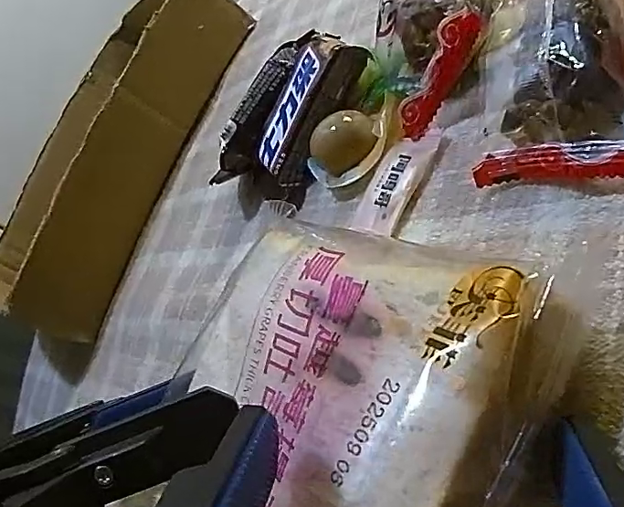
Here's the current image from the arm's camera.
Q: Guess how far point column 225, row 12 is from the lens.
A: The camera is 36.1 centimeters from point column 225, row 12.
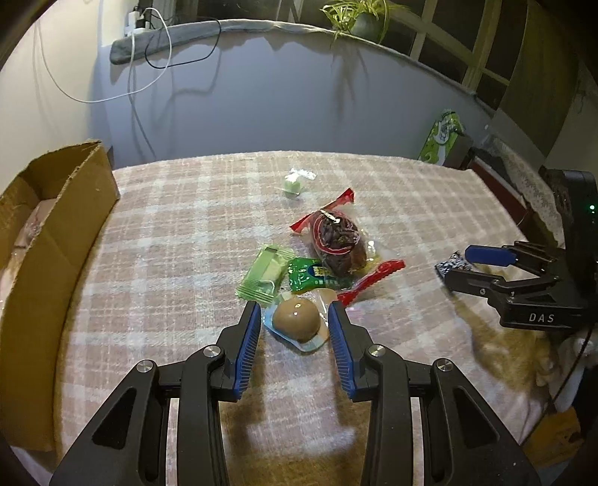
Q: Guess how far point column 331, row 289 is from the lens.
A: The camera is 14.8 centimeters from point column 331, row 289.
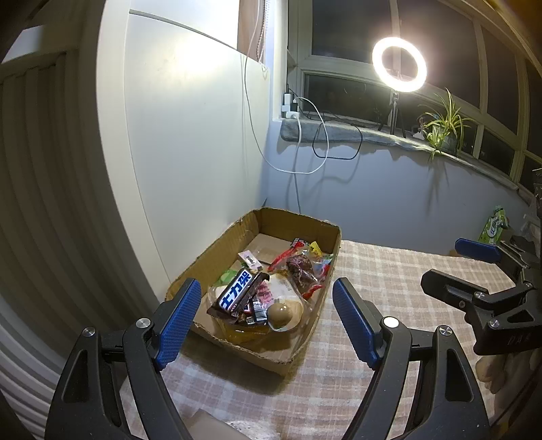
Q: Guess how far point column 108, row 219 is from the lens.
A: The camera is 17.6 centimeters from point column 108, row 219.
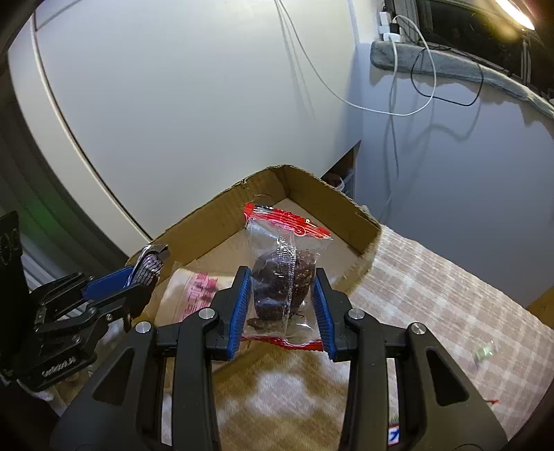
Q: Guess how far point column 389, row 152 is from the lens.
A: The camera is 57.8 centimeters from point column 389, row 152.
